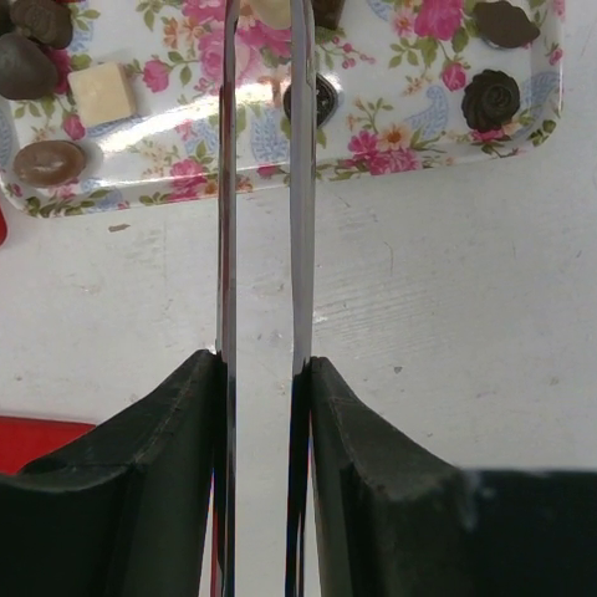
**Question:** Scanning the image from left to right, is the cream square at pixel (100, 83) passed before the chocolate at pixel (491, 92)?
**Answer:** Yes

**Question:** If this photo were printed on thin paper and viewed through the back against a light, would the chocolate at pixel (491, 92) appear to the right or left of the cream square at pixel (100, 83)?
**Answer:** Left

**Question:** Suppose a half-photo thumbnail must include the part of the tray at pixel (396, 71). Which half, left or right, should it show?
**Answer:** Right

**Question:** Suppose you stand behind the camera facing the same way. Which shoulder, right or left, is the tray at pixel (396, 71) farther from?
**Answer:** Left

